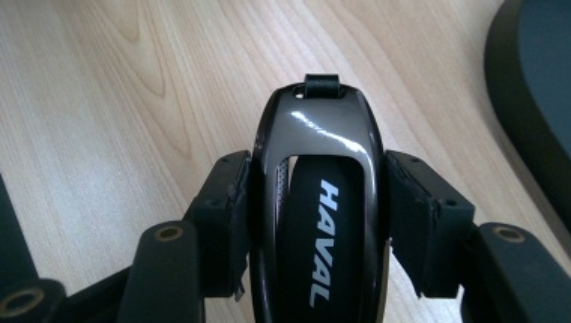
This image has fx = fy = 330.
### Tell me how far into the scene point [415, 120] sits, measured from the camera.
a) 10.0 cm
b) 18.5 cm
b) 18.5 cm

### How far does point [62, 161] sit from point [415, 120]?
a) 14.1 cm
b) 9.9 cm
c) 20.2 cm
c) 20.2 cm

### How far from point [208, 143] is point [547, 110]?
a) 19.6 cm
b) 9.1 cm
a) 19.6 cm

